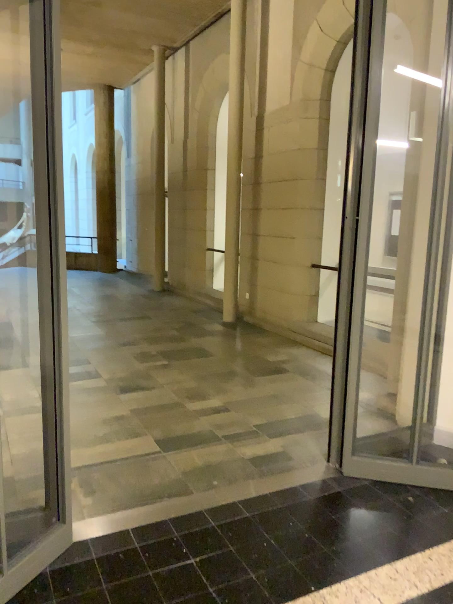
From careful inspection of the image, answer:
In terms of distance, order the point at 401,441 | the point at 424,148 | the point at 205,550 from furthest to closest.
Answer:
the point at 401,441
the point at 424,148
the point at 205,550

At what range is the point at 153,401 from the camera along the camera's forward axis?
420 centimetres

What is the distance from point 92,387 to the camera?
4461 mm

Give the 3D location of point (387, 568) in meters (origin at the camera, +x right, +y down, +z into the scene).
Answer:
(0.73, 1.23, 2.27)

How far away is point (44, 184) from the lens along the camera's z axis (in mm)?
2062

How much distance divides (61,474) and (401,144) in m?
2.45

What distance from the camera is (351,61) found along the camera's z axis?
2869mm

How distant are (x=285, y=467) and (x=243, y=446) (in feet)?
1.23

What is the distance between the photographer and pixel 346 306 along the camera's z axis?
3039 mm

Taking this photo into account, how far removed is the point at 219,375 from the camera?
193 inches

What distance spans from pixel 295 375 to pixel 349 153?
264 centimetres

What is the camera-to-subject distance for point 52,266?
6.99ft

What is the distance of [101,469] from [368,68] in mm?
2790

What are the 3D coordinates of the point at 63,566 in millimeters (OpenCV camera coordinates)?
(-715, 1196, 2219)

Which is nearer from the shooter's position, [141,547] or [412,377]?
[141,547]

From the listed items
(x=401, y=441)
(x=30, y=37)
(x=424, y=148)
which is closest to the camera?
(x=30, y=37)

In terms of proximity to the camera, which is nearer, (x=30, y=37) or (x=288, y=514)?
(x=30, y=37)

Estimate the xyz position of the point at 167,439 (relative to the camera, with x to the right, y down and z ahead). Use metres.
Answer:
(-0.41, 1.00, 3.51)

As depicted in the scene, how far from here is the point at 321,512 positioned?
8.83 feet

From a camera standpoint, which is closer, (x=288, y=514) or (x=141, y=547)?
(x=141, y=547)

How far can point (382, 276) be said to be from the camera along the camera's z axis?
9.48ft

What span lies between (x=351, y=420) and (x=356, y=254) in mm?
1006

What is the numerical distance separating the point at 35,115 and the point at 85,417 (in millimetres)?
2451
